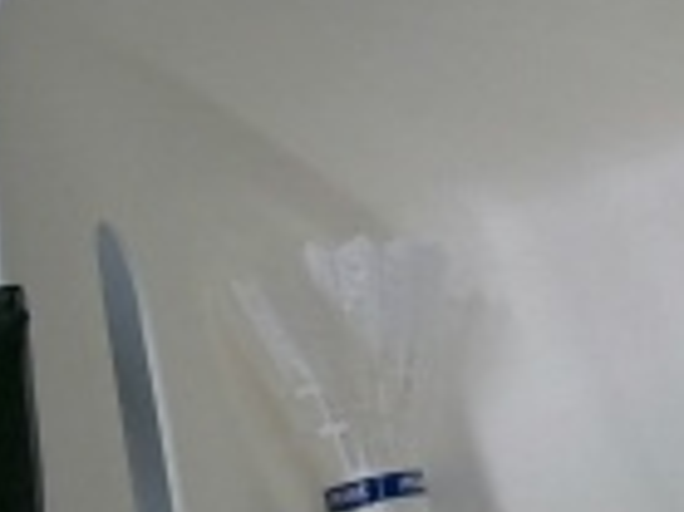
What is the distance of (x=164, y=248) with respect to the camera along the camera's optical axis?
0.250 meters

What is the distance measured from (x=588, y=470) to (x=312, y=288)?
3.52 inches

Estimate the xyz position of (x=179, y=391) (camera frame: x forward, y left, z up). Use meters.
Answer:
(0.235, 0.034, -0.029)

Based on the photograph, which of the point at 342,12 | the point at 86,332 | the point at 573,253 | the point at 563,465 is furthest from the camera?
the point at 573,253

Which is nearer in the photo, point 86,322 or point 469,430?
point 86,322

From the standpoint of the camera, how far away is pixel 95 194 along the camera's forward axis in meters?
0.228

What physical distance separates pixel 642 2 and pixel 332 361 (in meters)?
0.131

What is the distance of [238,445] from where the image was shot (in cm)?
25.6

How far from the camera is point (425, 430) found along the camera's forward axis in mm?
299

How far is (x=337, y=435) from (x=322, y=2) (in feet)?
0.368

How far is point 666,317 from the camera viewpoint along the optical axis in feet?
0.995

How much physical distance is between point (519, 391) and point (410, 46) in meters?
0.101

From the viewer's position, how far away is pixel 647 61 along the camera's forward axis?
30.6cm

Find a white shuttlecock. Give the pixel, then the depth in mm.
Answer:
(366, 411), 290 mm

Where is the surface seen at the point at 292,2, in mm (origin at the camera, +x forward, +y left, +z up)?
(257, 11, 60)

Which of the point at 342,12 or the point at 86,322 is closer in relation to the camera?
the point at 86,322

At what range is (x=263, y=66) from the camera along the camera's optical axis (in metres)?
0.267

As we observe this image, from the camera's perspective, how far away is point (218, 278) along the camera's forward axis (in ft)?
0.894
